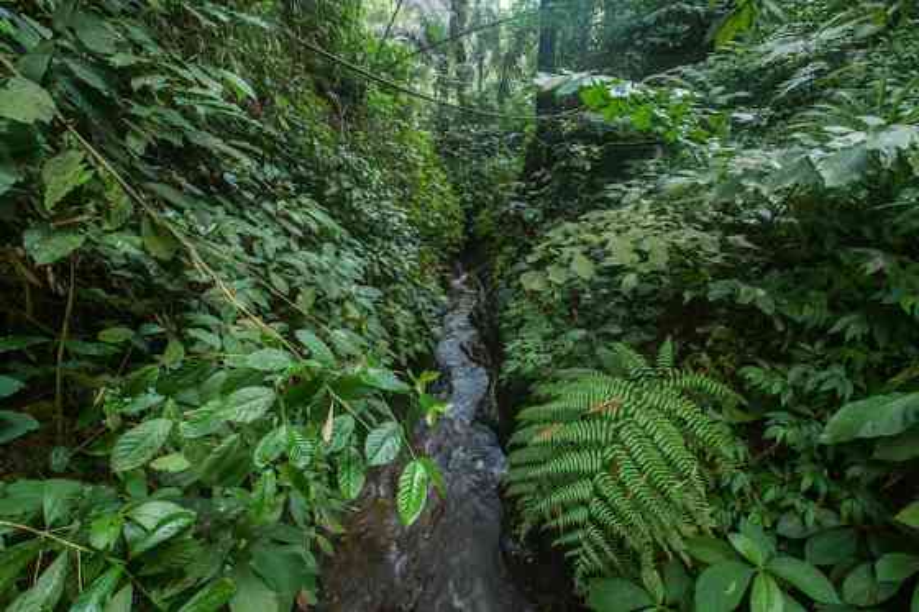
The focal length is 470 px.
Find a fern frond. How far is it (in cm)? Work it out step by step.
Location: (621, 460)
Opposite edges: (545, 527), (711, 379)
Apparent size = sqrt((711 - 545)^2 + (527 - 379)^2) = 222 px
Real size: about 58.4 cm
Distance from the camera = focal length * real size / apparent size = 470 * 58.4 / 222 = 123.6 cm
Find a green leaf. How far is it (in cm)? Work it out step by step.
Location: (804, 578)
Opposite edges: (772, 560), (839, 601)
Apparent size = sqrt((839 - 772)^2 + (601 - 560)^2) = 79 px
Real size: about 16.0 cm
Distance from the camera = focal length * real size / apparent size = 470 * 16.0 / 79 = 95.2 cm
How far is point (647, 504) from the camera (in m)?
1.135
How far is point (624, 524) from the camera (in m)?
1.146
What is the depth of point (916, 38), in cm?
158.3
